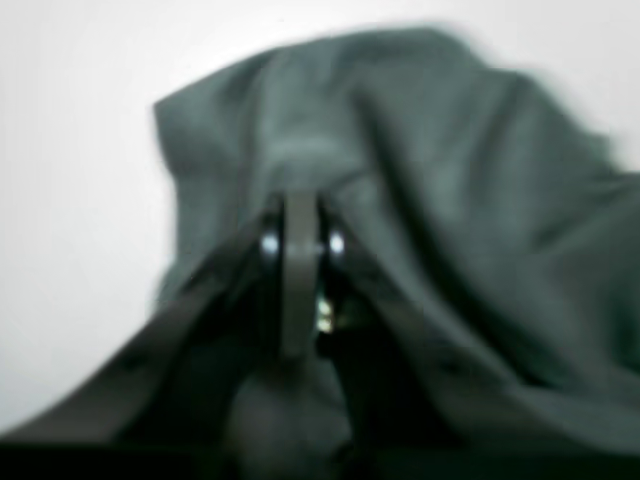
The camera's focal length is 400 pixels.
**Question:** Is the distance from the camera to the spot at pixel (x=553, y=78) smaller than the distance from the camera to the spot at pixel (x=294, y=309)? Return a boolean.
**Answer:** False

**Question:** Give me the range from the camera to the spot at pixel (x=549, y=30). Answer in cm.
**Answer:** 17.6 centimetres.

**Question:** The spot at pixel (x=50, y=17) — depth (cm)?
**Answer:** 15.7 centimetres.

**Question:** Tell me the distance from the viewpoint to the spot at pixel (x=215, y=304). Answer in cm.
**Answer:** 7.7 centimetres.

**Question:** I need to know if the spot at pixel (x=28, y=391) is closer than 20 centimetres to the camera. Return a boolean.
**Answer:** True

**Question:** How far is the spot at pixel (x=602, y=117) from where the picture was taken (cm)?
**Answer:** 17.7 centimetres.

